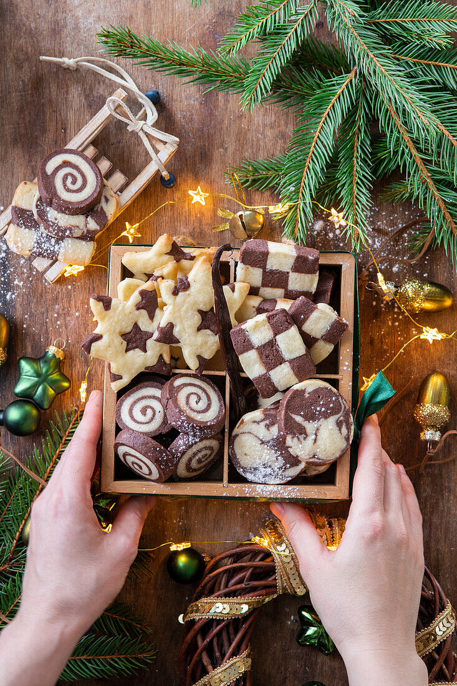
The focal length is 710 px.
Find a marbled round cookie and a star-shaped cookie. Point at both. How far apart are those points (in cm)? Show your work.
Marbled round cookie: at (315, 424), depth ≈ 53.6 cm
Star-shaped cookie: at (195, 313), depth ≈ 54.5 cm
Gap in the image plane ≈ 12.4 cm
Depth gap = 54.5 - 53.6 = 0.9 cm
Distance = √(gap in the image plane² + depth gap²) = √(12.4² + 0.9²) = 12.4 cm
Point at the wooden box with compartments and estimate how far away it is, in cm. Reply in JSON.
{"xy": [216, 372], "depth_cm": 56.2}
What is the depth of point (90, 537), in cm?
52.2
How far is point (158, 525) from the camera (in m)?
0.64
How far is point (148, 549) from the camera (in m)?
0.63
